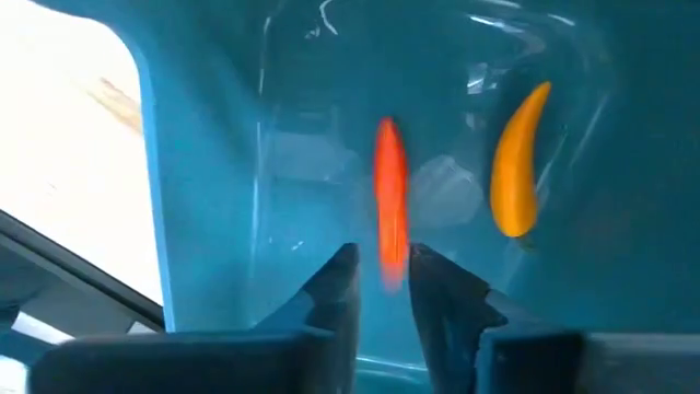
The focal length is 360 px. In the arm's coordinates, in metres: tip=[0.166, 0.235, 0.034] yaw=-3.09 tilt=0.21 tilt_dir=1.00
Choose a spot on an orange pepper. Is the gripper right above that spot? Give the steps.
Orange pepper: at (514, 164)
Going straight down, the gripper lands at: (392, 213)
Gap right in the picture ~ 0.040 m
Gap up in the picture ~ 0.022 m
Picture right, in the arm's axes = (cos(yaw), sin(yaw)) = (cos(-3.09), sin(-3.09)) = (-0.999, -0.052)
Picture up, in the arm's axes = (-sin(yaw), cos(yaw)) = (0.052, -0.999)
Move = gap right * picture right + gap up * picture up = 0.040 * (-0.999, -0.052) + 0.022 * (0.052, -0.999) = (-0.039, -0.024) m
New position = tip + move = (0.166, 0.235) + (-0.039, -0.024) = (0.127, 0.211) m
Distance to move = sqrt((-0.039)**2 + (-0.024)**2) = 0.046 m
Lined up (within 0.02 m)? 0.046 >= 0.02, so no
